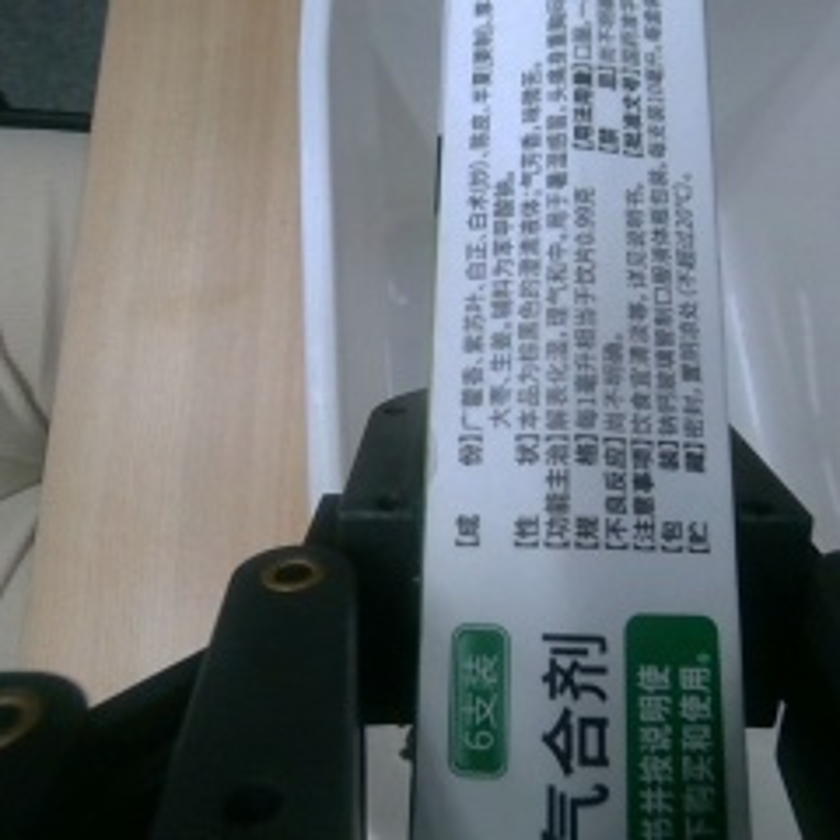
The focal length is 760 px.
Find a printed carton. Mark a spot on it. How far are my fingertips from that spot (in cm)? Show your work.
Where the fingertips would meet: pixel (524, 464), depth ≈ 11.2 cm
Printed carton: pixel (582, 351), depth ≈ 7.7 cm
Forward = object depth - fingertip depth = 7.7 - 11.2 = -3.5 cm
Right of the fingertips ≈ 0.3 cm
Down from the fingertips ≈ -1.3 cm
Distance = √(forward² + right² + down²) = √((-3.5)² + 0.3² + (-1.3)²) = 3.7 cm
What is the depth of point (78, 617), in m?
0.279
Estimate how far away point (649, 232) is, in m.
0.080
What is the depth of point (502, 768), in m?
0.067
